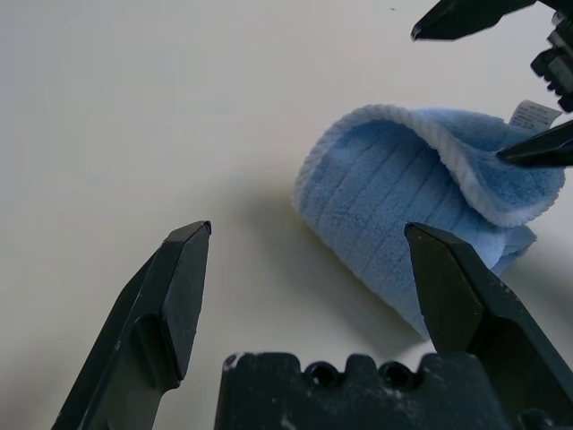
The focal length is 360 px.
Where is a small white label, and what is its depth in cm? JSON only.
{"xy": [534, 113], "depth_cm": 20.1}
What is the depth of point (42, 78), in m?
0.269
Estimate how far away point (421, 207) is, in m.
0.189
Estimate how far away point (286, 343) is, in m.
0.196
